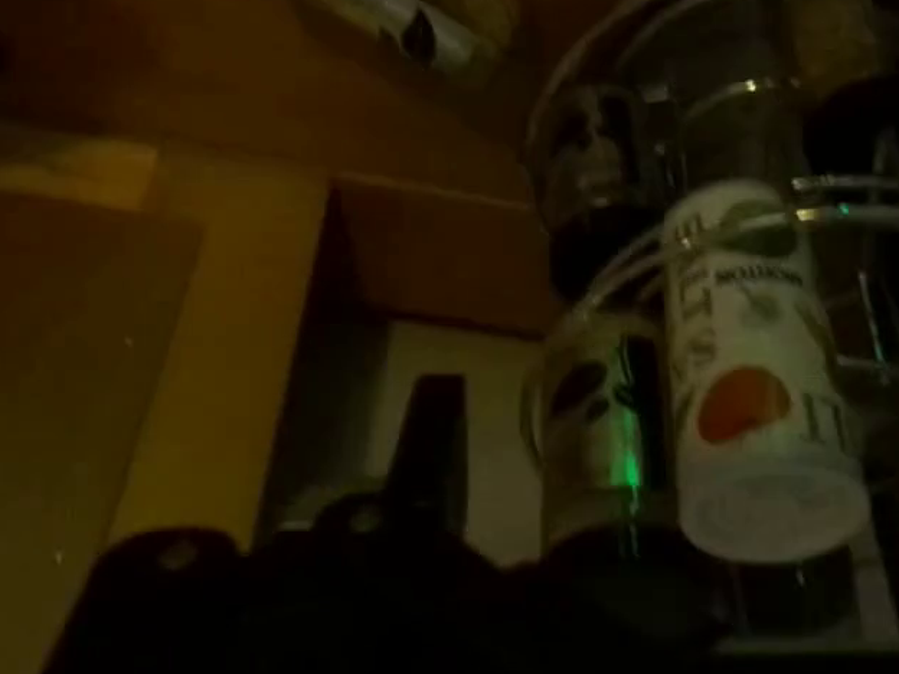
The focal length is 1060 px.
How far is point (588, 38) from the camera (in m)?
0.381
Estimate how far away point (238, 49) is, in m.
0.424
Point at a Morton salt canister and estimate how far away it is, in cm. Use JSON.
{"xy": [770, 473], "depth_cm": 22.1}
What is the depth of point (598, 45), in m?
0.411
